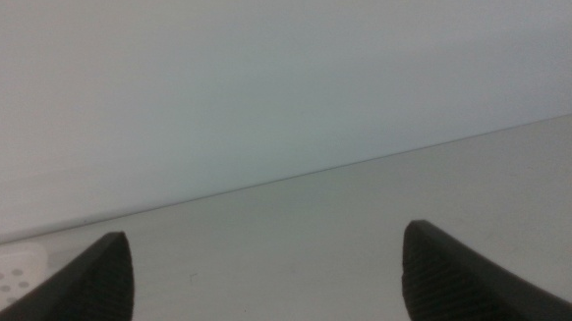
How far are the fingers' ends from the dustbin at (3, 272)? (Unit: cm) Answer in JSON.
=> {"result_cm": 42.9}
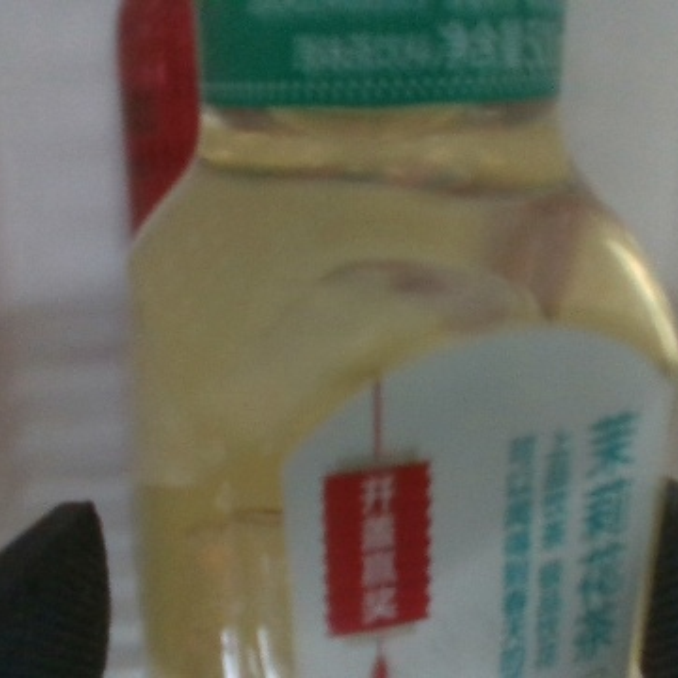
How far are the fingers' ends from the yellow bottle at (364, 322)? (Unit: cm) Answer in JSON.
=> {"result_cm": 3.3}
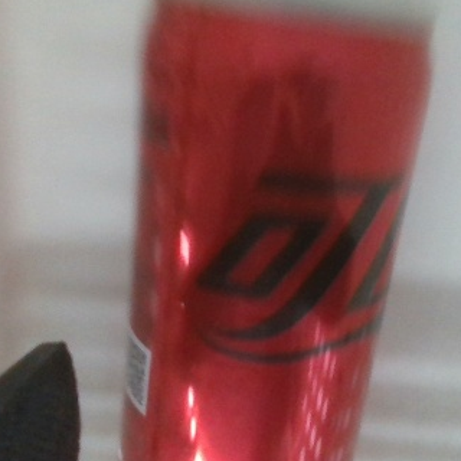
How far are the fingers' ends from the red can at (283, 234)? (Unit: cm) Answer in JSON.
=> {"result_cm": 3.5}
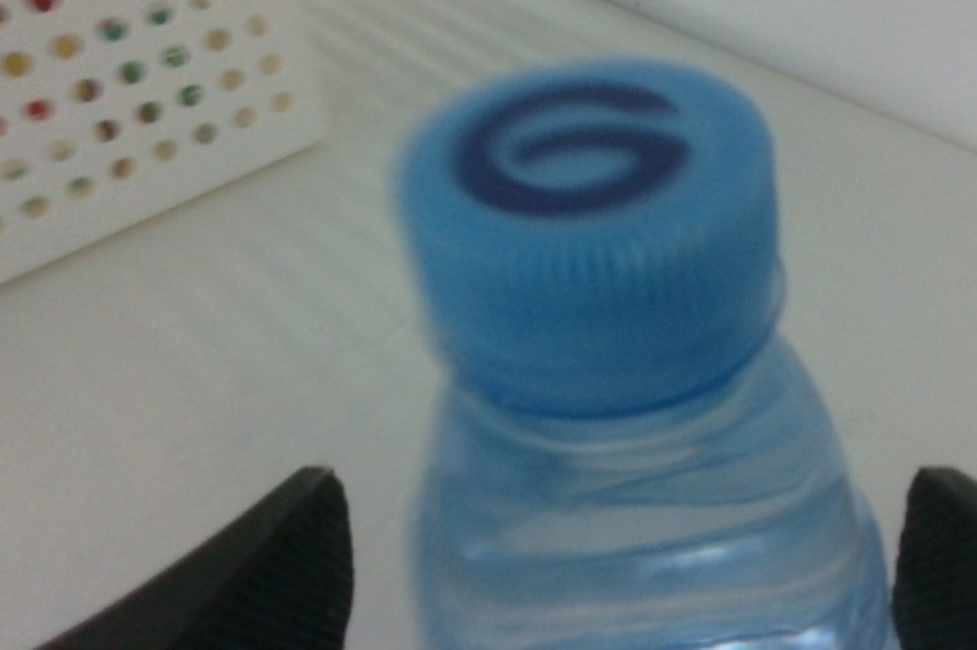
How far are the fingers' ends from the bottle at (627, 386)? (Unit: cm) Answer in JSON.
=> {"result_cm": 16.8}
